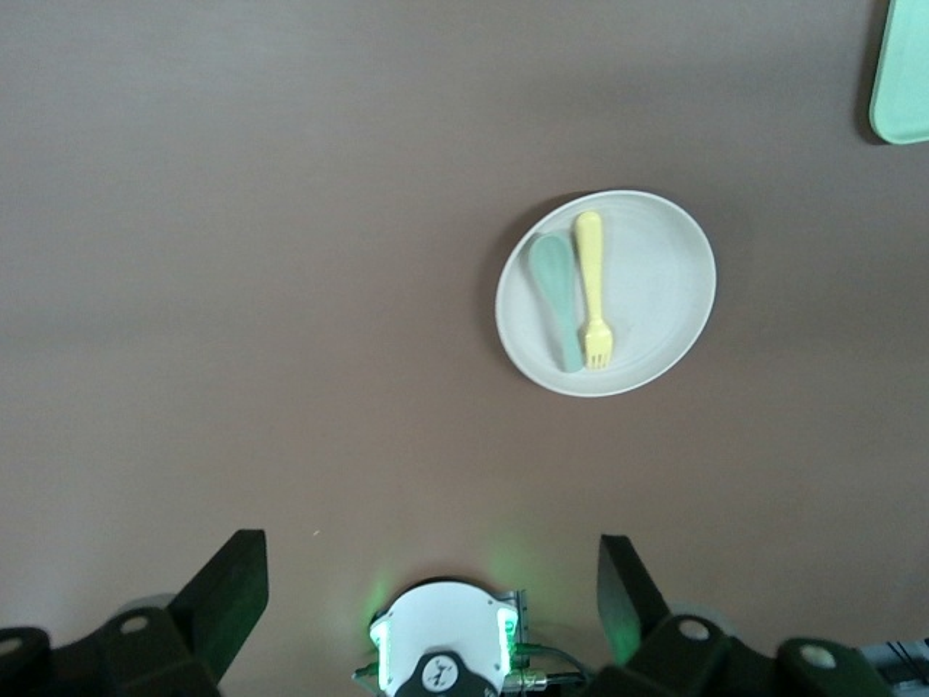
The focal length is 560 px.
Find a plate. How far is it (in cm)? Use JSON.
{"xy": [661, 283], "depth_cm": 52.3}
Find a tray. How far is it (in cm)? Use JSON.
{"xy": [903, 80], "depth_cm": 45.0}
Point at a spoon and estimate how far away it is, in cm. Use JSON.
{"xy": [555, 298], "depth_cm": 50.8}
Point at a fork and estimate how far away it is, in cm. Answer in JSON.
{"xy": [591, 283], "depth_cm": 51.2}
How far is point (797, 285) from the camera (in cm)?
53.5
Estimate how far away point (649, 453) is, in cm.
61.9
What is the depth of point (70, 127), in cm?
42.9
